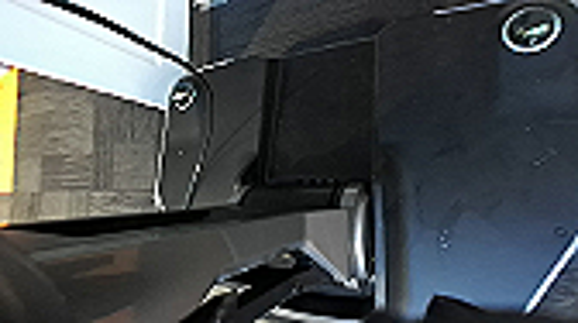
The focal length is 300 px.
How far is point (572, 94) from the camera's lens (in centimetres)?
32.5

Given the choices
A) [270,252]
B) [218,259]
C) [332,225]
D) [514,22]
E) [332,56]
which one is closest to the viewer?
[218,259]

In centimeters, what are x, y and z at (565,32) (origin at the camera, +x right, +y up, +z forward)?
(32.2, 14.9, 33.5)

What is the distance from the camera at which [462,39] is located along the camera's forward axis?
38.6cm

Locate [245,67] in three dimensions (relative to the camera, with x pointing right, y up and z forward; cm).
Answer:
(-6.3, 17.7, 54.7)

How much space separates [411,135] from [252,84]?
28.1 centimetres

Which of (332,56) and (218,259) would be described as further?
(332,56)

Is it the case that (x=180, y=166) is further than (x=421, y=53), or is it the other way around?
(x=180, y=166)

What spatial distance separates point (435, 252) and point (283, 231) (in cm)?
22.6

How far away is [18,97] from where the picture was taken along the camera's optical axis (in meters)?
1.407

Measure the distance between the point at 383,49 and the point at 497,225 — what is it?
10.70 inches

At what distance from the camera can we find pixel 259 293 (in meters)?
0.220

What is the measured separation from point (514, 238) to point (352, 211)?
0.178 m

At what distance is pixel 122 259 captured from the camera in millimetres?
119

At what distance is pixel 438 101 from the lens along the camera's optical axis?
0.387m

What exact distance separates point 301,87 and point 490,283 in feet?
1.268

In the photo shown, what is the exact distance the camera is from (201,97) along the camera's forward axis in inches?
22.73

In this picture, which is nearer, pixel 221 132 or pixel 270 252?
pixel 270 252

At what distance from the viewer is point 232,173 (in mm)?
512

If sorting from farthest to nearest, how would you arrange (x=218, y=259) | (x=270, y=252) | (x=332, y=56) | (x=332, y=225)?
(x=332, y=56), (x=332, y=225), (x=270, y=252), (x=218, y=259)

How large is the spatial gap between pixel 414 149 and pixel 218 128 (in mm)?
331

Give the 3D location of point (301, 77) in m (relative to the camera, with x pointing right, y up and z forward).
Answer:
(0.036, 0.155, 0.535)

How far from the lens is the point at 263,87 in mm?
521
